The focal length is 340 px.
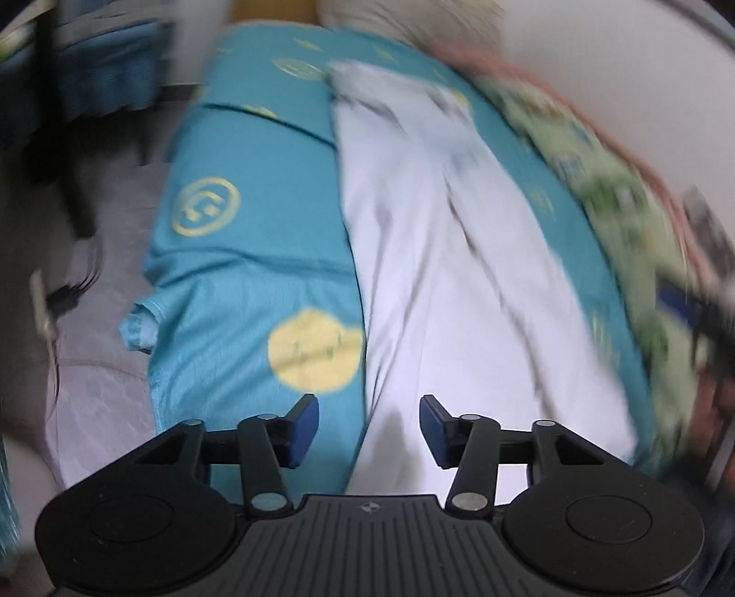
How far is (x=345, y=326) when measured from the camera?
9.77 inches

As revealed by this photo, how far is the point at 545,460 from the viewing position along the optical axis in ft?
0.24

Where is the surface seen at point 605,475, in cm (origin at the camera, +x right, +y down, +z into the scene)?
(5.4, 3.6, 5.9)

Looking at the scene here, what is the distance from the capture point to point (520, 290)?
0.32 m

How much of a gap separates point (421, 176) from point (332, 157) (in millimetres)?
103

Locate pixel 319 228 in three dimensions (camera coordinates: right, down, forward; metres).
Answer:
(-0.046, -0.083, 0.300)

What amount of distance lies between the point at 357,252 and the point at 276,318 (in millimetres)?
91

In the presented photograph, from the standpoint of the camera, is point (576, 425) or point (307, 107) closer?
point (576, 425)

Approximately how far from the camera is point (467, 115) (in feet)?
1.76

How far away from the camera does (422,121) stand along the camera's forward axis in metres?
0.42

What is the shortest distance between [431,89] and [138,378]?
71.9 centimetres

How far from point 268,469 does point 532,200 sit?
2.066 feet

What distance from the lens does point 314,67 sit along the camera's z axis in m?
0.49

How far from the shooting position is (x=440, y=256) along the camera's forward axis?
1.008 feet

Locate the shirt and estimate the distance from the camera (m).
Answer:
(441, 276), 0.296 m

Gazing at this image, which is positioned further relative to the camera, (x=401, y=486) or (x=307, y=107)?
(x=307, y=107)

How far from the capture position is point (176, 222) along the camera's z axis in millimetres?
283

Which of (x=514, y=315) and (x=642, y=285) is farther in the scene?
(x=642, y=285)
